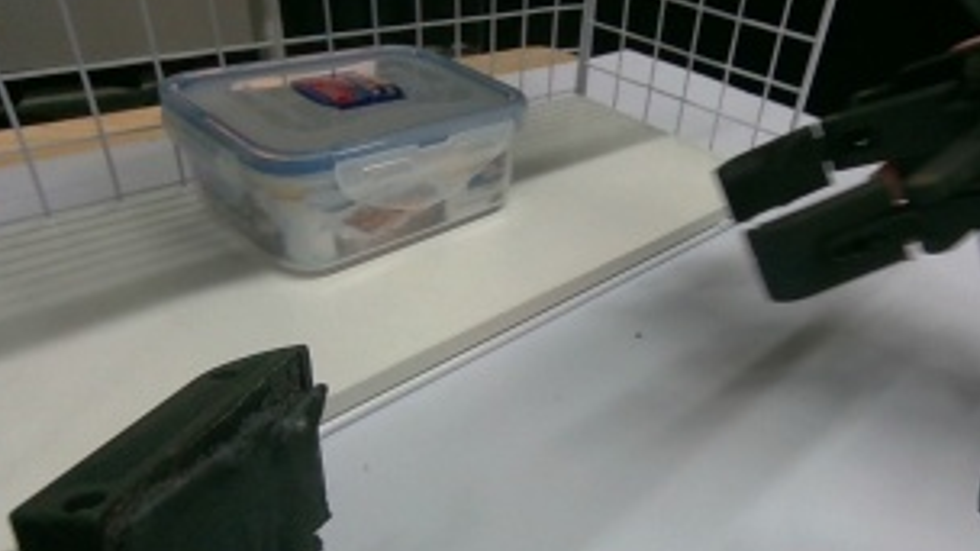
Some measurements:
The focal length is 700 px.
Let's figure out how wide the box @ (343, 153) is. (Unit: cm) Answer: 12.7 centimetres
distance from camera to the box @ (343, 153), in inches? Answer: 9.4 inches
